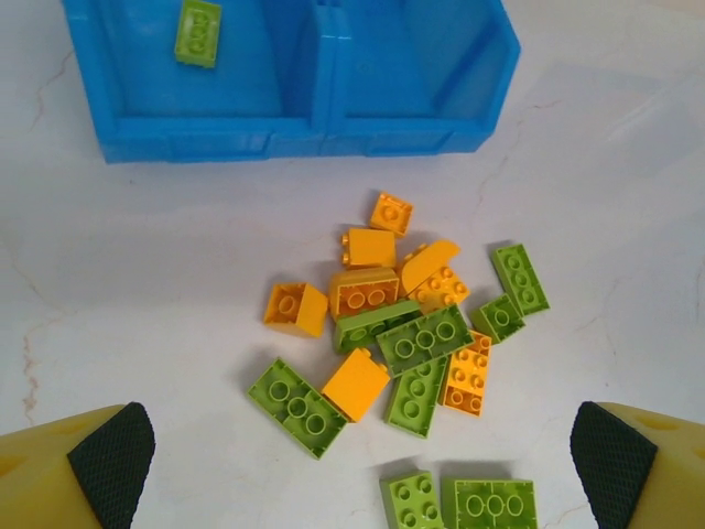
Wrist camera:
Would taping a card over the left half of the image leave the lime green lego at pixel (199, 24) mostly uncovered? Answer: No
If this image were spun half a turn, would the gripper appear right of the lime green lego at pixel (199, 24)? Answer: No
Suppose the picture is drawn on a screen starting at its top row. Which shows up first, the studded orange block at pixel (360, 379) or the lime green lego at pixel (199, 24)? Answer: The lime green lego
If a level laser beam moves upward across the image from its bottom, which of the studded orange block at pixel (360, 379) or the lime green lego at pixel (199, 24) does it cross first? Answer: The studded orange block
